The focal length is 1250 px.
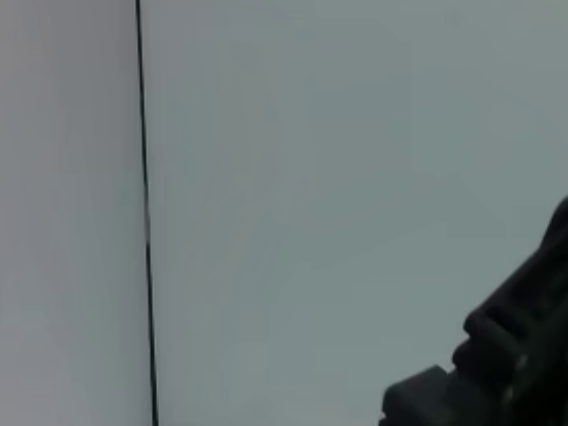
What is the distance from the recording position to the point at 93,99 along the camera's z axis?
2.732 feet

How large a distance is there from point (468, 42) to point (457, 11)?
0.068 feet

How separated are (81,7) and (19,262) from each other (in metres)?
0.175

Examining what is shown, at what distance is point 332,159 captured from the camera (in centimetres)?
86.2

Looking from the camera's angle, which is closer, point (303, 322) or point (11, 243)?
point (11, 243)

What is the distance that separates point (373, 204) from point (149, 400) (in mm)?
234

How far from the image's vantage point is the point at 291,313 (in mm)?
892

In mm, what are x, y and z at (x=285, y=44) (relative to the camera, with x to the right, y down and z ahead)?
(1, -115, 859)

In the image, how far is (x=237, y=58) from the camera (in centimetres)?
87.2

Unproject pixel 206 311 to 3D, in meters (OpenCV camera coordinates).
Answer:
(-0.057, 0.072, 0.914)

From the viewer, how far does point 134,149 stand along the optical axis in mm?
895

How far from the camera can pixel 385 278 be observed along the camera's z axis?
2.835 feet

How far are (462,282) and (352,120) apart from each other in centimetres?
13.3

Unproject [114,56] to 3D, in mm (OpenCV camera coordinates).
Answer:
(-115, -106, 860)

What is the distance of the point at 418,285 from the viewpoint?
0.857 m

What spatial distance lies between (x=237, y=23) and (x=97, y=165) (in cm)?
13.7

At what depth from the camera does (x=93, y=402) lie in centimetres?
85.1

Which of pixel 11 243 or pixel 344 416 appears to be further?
pixel 344 416

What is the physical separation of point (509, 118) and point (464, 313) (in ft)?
0.447

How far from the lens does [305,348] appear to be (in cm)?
89.3
